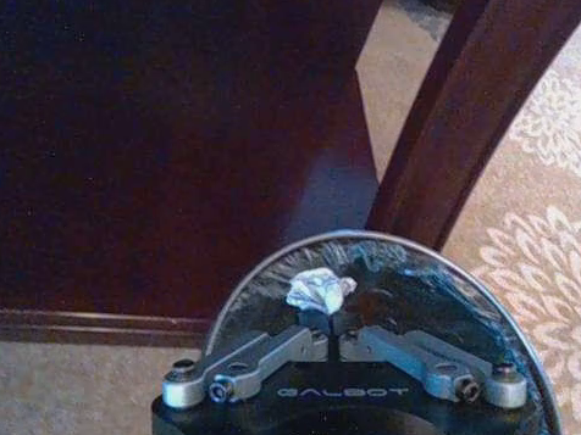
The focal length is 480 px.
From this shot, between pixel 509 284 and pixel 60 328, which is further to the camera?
pixel 509 284

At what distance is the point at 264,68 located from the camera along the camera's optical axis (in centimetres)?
72.3

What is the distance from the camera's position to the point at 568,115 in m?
0.993

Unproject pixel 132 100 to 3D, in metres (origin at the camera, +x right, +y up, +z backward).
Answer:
(-0.209, 0.156, -0.632)

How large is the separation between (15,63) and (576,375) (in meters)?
0.846

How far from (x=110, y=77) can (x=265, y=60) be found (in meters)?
0.225

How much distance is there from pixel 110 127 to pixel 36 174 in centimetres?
10.8

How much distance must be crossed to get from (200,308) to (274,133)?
0.276 metres

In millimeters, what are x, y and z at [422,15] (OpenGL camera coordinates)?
(306, 468, -1076)

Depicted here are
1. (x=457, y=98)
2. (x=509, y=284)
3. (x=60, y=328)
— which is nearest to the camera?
(x=457, y=98)

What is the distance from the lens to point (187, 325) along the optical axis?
0.502m

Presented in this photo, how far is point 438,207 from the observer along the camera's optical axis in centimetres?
40.6

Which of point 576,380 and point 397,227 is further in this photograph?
point 576,380

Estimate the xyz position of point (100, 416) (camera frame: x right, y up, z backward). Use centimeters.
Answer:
(-19.0, -20.0, -48.4)

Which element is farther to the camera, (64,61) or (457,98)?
(64,61)

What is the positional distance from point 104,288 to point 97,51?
34.6cm

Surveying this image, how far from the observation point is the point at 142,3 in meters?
0.654

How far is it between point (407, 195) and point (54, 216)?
0.376 m

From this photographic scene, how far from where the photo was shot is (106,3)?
2.133 ft

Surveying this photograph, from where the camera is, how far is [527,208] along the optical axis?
0.796 metres

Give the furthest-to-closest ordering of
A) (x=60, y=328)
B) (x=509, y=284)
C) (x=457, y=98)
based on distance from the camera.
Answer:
(x=509, y=284) > (x=60, y=328) > (x=457, y=98)

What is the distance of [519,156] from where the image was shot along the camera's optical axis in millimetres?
871

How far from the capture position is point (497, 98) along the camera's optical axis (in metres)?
0.333
